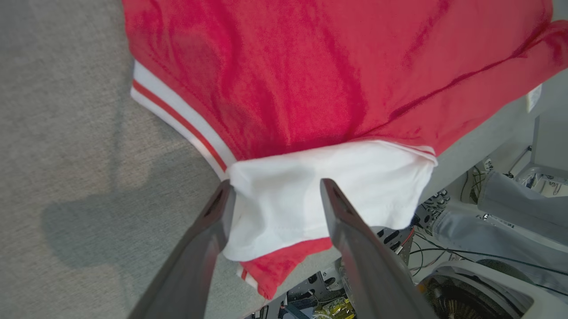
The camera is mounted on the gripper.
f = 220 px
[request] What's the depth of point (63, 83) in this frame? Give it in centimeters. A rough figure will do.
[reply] That's 10 cm.
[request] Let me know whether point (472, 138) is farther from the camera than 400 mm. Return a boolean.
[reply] False
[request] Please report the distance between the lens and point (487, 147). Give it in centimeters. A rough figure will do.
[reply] About 31 cm from the camera.
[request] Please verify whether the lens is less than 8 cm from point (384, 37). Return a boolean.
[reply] False
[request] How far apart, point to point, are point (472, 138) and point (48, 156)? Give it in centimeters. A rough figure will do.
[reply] They're about 41 cm apart.
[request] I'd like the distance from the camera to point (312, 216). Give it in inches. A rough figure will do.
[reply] Point (312, 216) sits about 6 in away.
